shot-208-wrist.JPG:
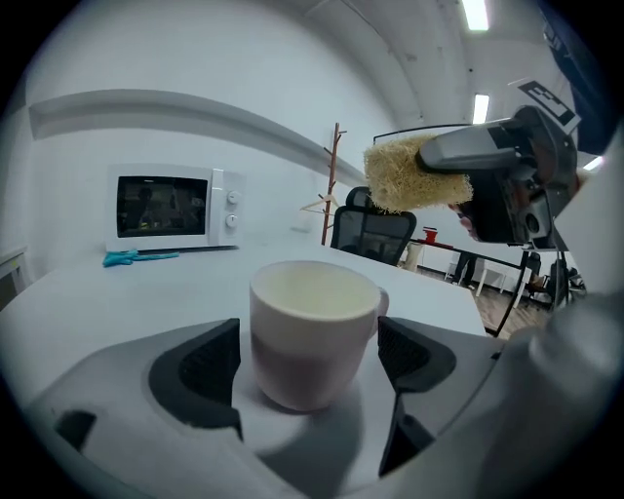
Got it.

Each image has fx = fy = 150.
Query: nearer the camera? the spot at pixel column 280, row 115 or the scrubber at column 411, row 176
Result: the scrubber at column 411, row 176
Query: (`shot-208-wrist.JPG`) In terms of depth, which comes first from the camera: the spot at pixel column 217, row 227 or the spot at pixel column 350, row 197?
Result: the spot at pixel column 217, row 227
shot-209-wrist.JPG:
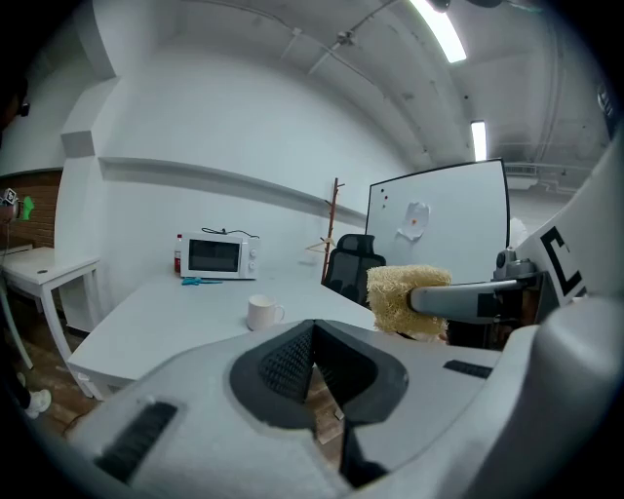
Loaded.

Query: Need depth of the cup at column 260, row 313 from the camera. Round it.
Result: 15 inches
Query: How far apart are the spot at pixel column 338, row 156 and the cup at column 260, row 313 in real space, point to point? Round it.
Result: 68 inches
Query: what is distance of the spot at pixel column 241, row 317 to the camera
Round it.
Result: 17 inches
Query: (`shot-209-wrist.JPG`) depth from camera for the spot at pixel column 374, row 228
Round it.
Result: 54 inches
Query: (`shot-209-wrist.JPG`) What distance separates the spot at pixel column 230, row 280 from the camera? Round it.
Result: 30 inches
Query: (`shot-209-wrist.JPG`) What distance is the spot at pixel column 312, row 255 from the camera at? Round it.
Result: 64 inches
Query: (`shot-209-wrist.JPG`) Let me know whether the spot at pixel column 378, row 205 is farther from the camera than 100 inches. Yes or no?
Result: no
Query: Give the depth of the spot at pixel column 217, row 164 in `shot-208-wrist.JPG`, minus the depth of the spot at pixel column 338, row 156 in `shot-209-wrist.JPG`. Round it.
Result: -31 inches
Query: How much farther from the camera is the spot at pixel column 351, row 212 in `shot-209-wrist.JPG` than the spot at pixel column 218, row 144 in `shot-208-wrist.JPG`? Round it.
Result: 44 inches
